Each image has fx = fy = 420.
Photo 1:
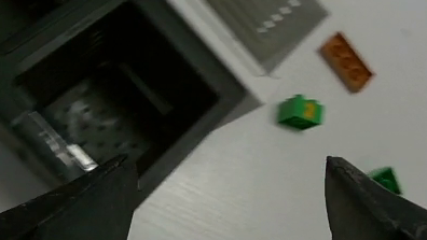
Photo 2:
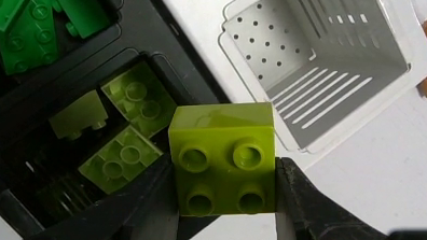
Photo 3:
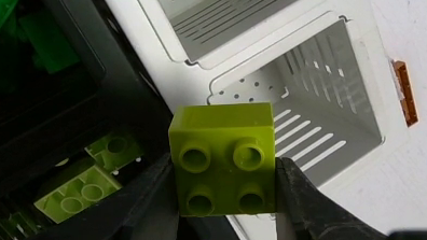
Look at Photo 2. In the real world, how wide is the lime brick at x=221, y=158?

~3.3cm

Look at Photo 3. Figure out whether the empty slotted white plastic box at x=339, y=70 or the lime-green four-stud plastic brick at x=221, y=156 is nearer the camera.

the lime-green four-stud plastic brick

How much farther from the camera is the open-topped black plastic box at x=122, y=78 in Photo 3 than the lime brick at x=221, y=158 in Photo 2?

3.0cm

